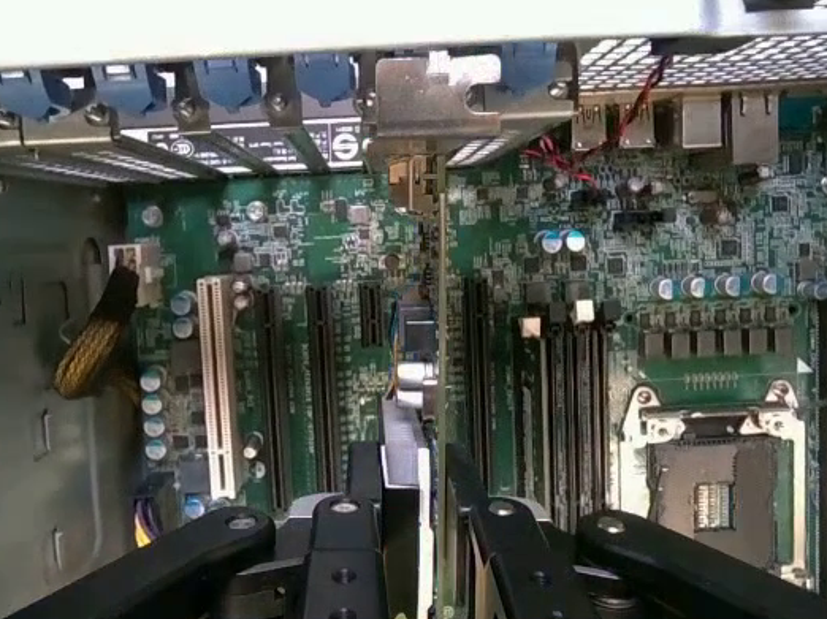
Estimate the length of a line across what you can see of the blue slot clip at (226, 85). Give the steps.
Real size ≈ 1.3 cm
Edges: (198, 85), (262, 85)
Size in pixels = 262 − 198 = 64 px
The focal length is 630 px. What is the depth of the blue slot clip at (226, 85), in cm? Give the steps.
Depth = focal length × real size / size in pixels = 630 × 1.3 / 64 = 12.8 cm
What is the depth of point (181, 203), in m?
0.25
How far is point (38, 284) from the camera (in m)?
0.19
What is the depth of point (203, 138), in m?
0.15
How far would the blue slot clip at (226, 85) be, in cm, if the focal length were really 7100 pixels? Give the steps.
Depth = focal length × real size / size in pixels = 7100 × 1.3 / 64 = 144.2 cm
